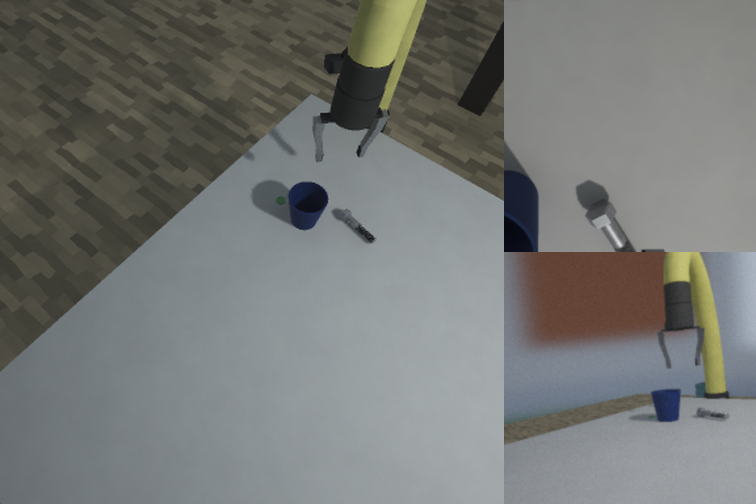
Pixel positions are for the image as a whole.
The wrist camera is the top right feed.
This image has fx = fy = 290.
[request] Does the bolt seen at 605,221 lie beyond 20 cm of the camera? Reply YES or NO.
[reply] YES.
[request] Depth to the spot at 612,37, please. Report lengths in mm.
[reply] About 242 mm.
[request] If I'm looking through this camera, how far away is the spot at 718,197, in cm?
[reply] About 30.3 cm.
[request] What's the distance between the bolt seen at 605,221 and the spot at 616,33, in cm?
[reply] About 16.6 cm.
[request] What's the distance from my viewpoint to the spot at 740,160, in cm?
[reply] About 29.4 cm.
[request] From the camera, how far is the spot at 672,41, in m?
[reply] About 0.251 m.
